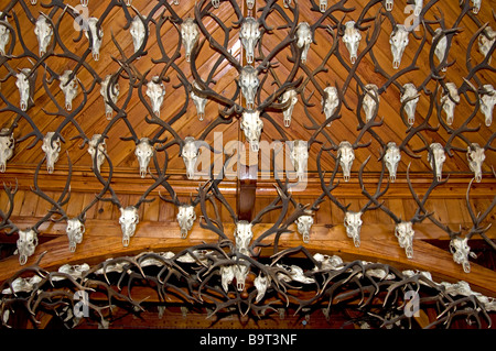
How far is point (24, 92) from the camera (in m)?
3.637
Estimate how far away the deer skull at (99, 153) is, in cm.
389.6
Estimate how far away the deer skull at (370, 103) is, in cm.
373.6
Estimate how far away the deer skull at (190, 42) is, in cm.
335.7
